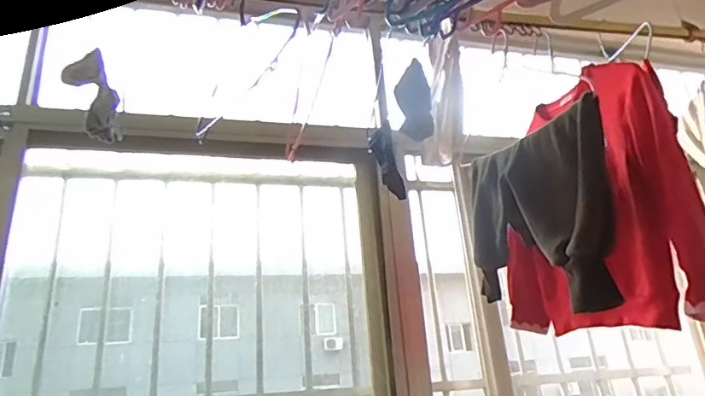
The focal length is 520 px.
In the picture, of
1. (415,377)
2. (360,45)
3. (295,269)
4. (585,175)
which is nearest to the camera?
(585,175)

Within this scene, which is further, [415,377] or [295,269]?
[295,269]

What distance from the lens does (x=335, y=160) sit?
143.3 cm

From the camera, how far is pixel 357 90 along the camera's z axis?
160.1 cm

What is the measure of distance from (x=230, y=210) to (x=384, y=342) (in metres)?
0.53

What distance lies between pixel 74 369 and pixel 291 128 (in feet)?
2.50

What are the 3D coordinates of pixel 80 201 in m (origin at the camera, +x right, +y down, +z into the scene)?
(-0.693, 0.010, 1.319)

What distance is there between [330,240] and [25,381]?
777 mm

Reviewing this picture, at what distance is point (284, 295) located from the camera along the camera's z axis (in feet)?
4.38

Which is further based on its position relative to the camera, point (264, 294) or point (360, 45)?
point (360, 45)

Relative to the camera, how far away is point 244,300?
51.54 inches

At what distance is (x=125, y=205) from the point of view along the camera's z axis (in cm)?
135.2

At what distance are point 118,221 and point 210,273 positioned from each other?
28.0 cm

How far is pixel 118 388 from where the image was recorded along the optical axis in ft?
3.86

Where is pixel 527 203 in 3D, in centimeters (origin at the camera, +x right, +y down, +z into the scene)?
(27.4, 0.9, 81.1)

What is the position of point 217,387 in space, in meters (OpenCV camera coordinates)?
(-0.313, 0.438, 1.199)

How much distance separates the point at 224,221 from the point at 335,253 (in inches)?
12.39

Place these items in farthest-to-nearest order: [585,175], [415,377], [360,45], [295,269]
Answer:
[360,45] → [295,269] → [415,377] → [585,175]

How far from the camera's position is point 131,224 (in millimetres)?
1333

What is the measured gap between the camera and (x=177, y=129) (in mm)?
1249

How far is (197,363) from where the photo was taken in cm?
122.7

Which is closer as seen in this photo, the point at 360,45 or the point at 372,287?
the point at 372,287

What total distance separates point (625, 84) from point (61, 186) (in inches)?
49.69
